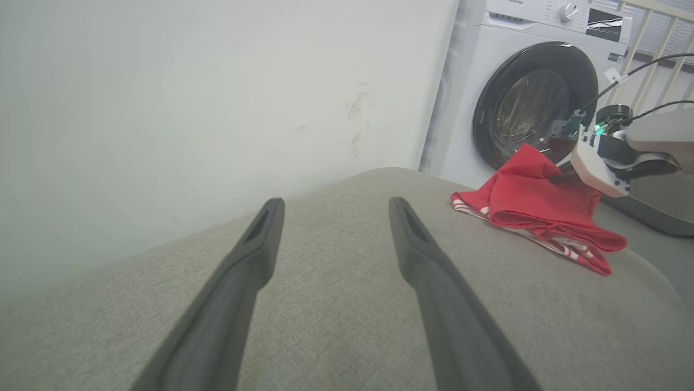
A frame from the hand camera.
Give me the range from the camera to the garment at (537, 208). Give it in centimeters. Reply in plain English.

From where the picture was taken, the garment at (537, 208) is about 35.3 centimeters away.

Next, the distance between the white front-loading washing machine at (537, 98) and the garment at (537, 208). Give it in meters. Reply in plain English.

The Euclidean distance from the white front-loading washing machine at (537, 98) to the garment at (537, 208) measures 0.885 meters.

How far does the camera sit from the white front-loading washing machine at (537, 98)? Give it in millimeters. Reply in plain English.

From the lens, the white front-loading washing machine at (537, 98) is about 1001 millimeters away.

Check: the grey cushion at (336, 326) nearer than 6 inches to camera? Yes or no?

no

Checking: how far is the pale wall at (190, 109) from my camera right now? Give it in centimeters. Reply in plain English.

In camera coordinates, the pale wall at (190, 109) has a depth of 39.7 centimeters.

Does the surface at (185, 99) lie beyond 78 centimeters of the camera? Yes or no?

no

